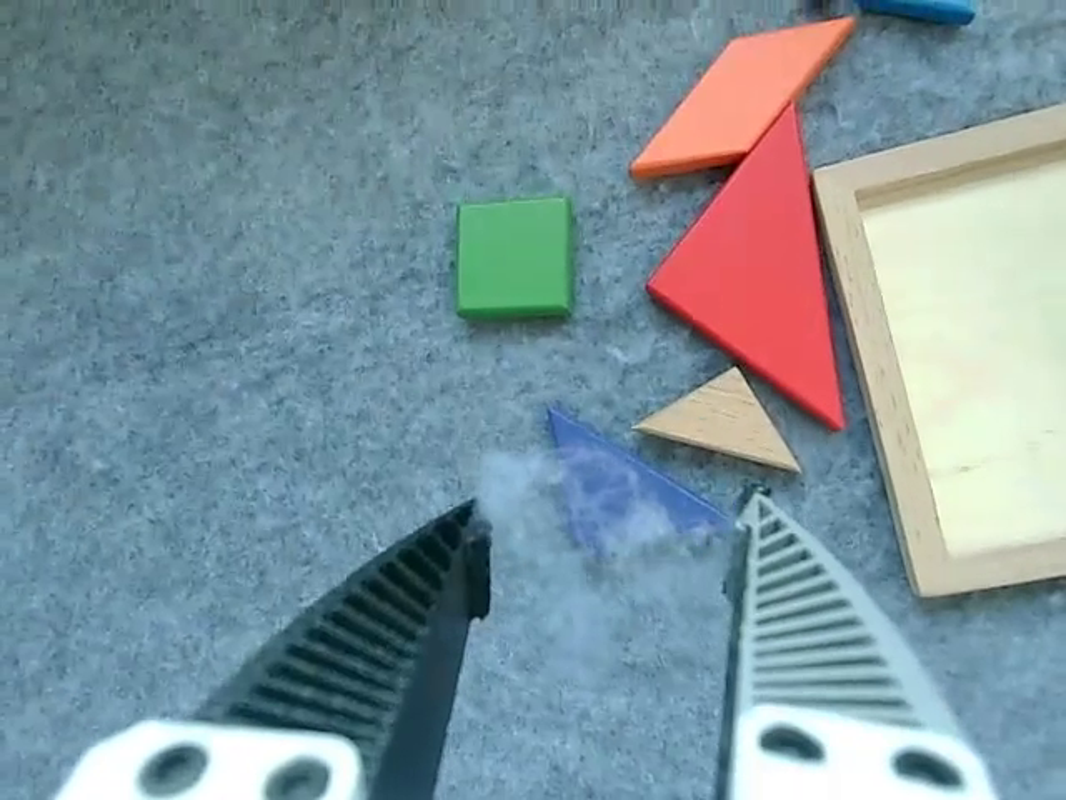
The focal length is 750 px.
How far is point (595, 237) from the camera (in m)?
0.229
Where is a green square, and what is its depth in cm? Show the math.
Location: (515, 255)
Endpoints: (514, 199), (514, 319)
Span in the image = 319 - 199 = 120 px
True span ≈ 3.6 cm
Depth = focal length × true span / span in the image = 750 × 3.6 / 120 = 22.5 cm
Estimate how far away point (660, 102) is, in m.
0.229
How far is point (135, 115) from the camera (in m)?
0.269
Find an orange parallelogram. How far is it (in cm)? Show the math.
Location: (742, 92)
Endpoints: (709, 66), (772, 123)
Span in the image = √((772 - 709)² + (123 - 66)²) = 85 px
True span ≈ 2.6 cm
Depth = focal length × true span / span in the image = 750 × 2.6 / 85 = 22.9 cm
